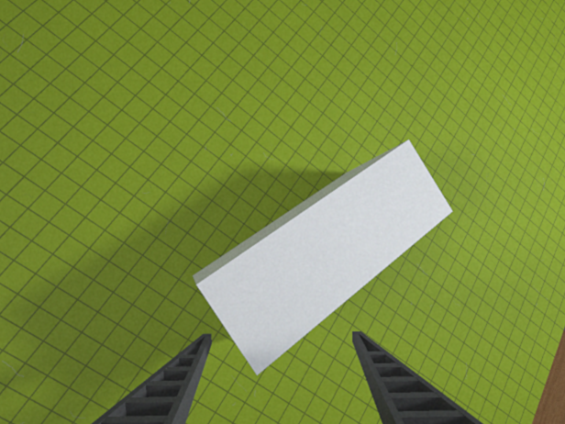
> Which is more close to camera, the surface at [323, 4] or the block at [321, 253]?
block at [321, 253]
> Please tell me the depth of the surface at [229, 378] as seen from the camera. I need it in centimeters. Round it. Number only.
21
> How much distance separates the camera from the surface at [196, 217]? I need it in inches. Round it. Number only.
8
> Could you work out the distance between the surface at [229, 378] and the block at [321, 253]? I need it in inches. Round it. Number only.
4
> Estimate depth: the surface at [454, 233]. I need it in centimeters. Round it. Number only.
27
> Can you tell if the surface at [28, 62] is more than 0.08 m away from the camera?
yes
